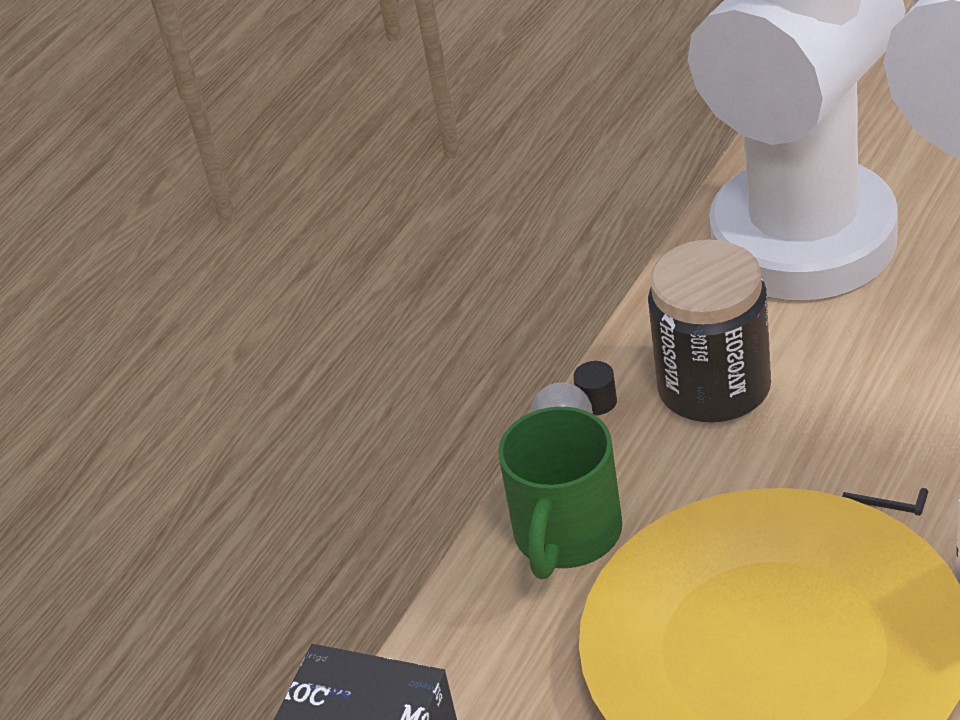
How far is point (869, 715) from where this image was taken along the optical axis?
113.5cm

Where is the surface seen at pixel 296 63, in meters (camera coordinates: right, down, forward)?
(-0.324, -0.523, 3.420)

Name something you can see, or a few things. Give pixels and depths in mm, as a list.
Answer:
- mug (565, 509): 1222 mm
- hex key (892, 504): 1255 mm

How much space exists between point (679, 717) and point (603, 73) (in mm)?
2228

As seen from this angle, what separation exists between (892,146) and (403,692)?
770mm

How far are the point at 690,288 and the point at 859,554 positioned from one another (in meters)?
0.206

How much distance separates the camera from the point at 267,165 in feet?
10.524

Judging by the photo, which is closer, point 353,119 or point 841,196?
point 841,196

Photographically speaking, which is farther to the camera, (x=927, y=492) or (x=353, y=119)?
(x=353, y=119)

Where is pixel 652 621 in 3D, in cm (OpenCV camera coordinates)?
(10.8, 16.3, 120.9)

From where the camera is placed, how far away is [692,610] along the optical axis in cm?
121.5

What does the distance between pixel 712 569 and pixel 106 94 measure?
2.419 metres

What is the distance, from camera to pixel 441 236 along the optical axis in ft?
9.862

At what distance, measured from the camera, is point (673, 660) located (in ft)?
3.898

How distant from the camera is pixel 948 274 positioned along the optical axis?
1.415 meters

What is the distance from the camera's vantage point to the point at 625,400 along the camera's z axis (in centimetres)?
136.6

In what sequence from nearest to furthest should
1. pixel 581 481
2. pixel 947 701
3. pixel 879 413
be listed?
pixel 947 701 < pixel 581 481 < pixel 879 413

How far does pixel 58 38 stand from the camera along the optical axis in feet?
11.790
